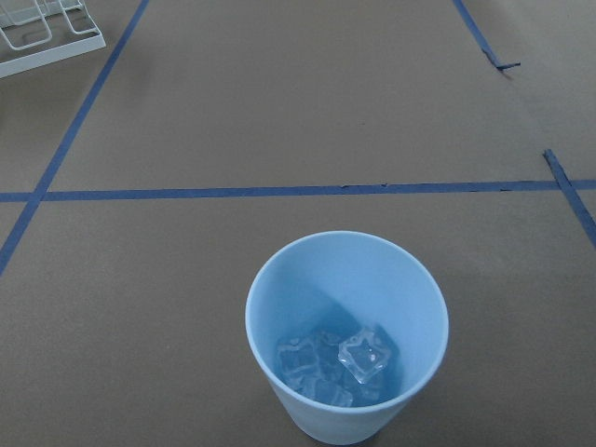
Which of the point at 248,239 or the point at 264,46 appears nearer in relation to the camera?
the point at 248,239

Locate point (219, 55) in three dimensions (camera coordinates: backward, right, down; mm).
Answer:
(-468, -85, -184)

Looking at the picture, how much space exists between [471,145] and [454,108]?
0.174 ft

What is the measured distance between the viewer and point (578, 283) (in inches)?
10.54

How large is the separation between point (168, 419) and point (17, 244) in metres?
0.175

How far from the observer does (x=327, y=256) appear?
0.654 ft

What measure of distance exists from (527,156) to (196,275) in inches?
10.70

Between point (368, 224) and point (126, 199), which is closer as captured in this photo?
point (368, 224)

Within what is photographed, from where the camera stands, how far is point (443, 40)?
474 mm

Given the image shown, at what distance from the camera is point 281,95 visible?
0.414 metres

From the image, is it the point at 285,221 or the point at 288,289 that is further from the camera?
the point at 285,221

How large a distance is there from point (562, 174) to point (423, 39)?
0.230 metres

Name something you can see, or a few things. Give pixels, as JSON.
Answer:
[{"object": "ice", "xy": [336, 367]}]

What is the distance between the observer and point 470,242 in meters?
0.292

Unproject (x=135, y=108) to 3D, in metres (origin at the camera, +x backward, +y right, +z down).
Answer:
(-0.408, -0.153, -0.111)

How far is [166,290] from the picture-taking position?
0.275 metres

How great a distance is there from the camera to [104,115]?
0.401 meters

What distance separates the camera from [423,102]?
0.399 metres
